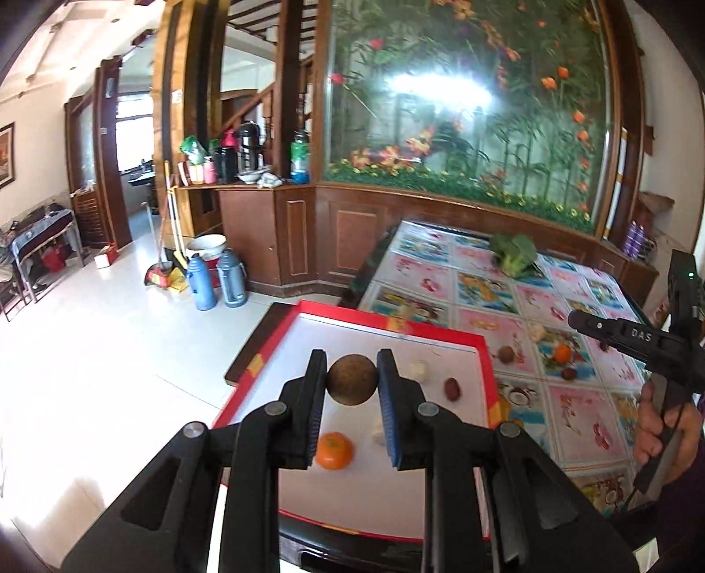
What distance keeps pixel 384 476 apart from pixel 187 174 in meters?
1.963

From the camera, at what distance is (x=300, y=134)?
1290 mm

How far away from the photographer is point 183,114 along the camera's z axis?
1290mm

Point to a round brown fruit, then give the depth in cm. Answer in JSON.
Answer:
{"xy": [352, 380], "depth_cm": 10.4}

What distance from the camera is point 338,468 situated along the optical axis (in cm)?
18.6

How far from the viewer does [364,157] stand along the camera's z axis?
1361mm

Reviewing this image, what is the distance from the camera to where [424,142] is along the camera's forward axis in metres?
1.235

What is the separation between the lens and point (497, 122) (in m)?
1.079

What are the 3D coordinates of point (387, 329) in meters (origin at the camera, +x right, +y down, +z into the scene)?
(0.050, 0.050, 0.351)

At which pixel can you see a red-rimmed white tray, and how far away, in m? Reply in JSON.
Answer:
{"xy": [480, 347], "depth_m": 0.322}

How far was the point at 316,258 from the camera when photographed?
66.78 inches

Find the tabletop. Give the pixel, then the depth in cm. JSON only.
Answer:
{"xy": [568, 398], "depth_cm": 26.3}

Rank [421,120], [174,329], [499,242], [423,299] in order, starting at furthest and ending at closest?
[174,329], [421,120], [499,242], [423,299]

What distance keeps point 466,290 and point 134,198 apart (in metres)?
4.564

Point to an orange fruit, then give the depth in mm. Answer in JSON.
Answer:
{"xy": [335, 451], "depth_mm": 189}

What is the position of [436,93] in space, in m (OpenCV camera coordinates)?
(0.453, -1.024, 1.082)

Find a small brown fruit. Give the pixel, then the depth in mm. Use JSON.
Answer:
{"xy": [507, 354], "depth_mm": 327}

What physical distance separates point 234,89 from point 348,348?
19.266 feet

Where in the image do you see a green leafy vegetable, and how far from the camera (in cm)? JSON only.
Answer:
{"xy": [514, 255], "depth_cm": 53.2}

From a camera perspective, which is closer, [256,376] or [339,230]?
[256,376]

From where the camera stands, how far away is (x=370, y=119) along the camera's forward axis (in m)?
1.253

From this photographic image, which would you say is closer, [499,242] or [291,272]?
[499,242]

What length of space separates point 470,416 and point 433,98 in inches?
57.19
